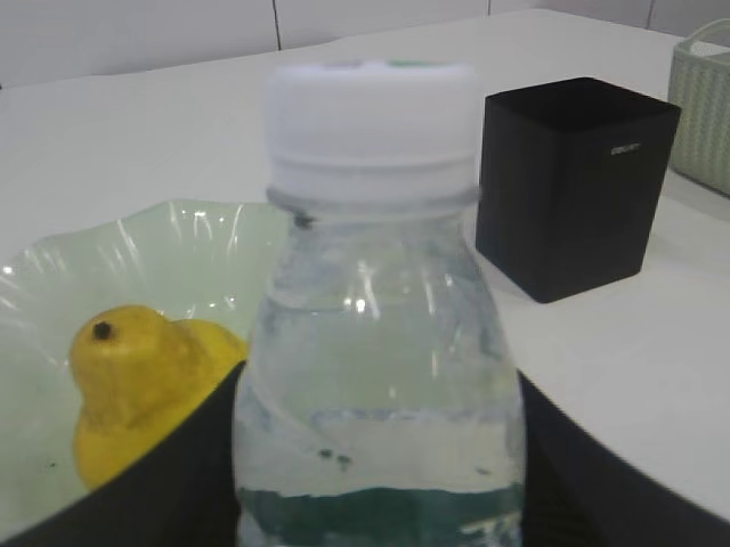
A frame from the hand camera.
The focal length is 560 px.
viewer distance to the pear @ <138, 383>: 18.7 cm.
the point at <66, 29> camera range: 78.5 cm.
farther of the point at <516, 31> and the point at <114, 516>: The point at <516, 31>.
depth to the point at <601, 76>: 68.3 cm.
